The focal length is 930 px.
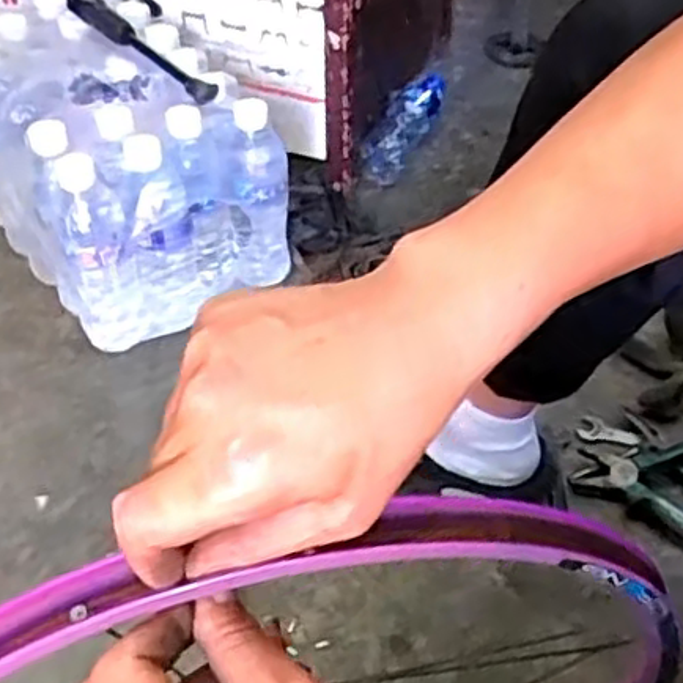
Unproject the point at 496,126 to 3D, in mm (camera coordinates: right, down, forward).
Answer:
(225, -312, 1342)

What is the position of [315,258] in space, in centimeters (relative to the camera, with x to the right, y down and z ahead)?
(-2.9, -9.7, 110.3)

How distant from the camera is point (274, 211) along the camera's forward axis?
1.033 meters

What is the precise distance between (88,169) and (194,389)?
612 mm

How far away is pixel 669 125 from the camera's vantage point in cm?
35.1

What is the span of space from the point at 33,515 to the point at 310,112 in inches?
23.34

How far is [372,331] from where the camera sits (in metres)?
0.320

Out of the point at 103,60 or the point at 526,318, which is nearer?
the point at 526,318

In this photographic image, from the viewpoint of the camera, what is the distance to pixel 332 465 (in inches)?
12.08

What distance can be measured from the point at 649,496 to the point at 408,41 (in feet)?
2.479

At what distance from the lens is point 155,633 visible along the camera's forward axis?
34.2 cm

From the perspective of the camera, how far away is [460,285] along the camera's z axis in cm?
32.4

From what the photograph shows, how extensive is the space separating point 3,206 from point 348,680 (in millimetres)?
671

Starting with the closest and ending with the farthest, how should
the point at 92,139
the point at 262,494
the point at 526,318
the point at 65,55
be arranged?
the point at 262,494, the point at 526,318, the point at 92,139, the point at 65,55

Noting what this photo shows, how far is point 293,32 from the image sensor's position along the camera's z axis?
1108 mm

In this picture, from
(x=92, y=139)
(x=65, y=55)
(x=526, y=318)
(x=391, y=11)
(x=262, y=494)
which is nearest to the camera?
(x=262, y=494)

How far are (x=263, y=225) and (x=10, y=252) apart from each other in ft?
0.976

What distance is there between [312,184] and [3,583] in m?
0.610

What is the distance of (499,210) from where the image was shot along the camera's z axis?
34.7 centimetres

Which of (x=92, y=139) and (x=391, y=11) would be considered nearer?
(x=92, y=139)

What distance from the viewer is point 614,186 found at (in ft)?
1.119

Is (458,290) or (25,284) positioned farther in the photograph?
(25,284)

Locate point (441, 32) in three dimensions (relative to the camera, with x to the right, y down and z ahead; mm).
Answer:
(155, -475, 1434)
